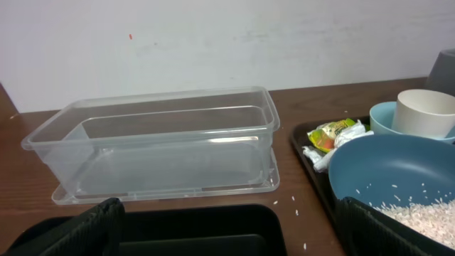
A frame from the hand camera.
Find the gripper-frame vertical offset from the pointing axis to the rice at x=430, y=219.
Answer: down 0.129 metres
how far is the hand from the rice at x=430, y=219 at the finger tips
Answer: 0.282 metres
